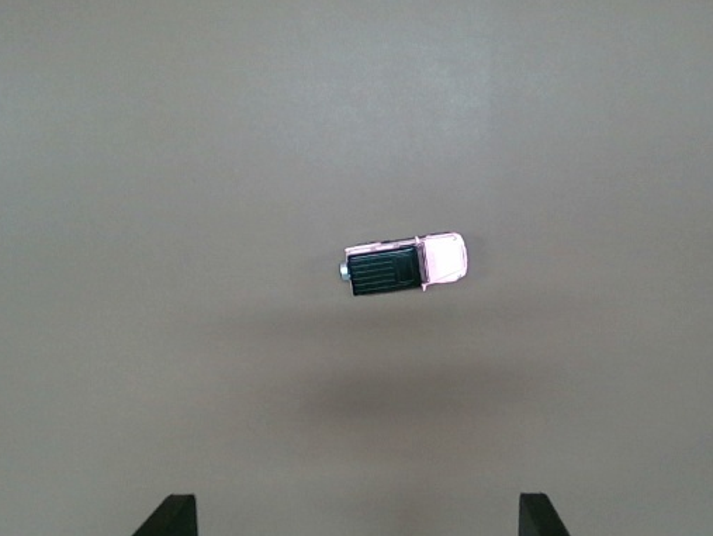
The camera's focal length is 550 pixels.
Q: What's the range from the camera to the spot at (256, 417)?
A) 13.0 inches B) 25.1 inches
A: B
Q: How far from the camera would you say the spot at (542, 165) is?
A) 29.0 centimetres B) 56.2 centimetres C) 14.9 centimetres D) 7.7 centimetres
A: B
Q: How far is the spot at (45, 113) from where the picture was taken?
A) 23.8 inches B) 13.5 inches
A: A
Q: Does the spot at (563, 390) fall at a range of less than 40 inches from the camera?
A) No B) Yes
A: B
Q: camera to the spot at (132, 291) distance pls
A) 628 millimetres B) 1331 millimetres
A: A
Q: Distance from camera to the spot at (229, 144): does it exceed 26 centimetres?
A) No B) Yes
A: B
